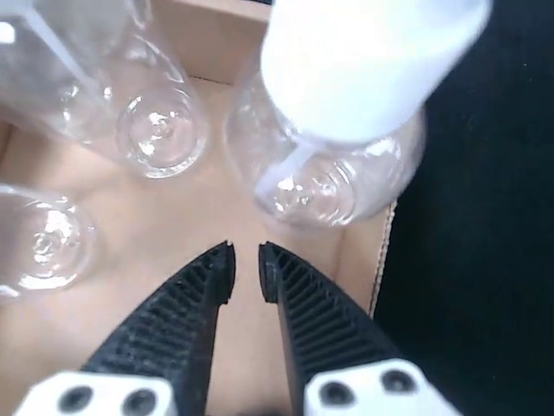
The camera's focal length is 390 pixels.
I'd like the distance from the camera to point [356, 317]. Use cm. The depth is 9.9 centimetres.
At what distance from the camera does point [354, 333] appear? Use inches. Roughly 3.7 inches from the viewpoint.
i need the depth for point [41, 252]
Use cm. 16.4 centimetres or so.
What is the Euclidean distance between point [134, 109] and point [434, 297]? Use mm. They're about 149 millimetres apart.
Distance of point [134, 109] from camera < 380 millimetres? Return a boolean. true
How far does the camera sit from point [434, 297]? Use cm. Looks like 16.4 centimetres.
